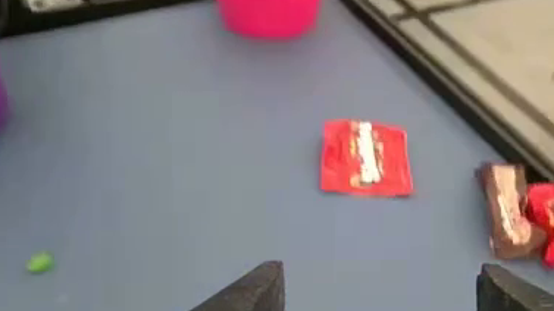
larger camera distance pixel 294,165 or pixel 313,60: pixel 313,60
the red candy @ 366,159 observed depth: 39.5 cm
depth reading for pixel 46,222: 36.6 cm
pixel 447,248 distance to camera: 34.2 cm
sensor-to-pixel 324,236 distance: 35.2 cm
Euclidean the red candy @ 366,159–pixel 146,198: 17.8 cm
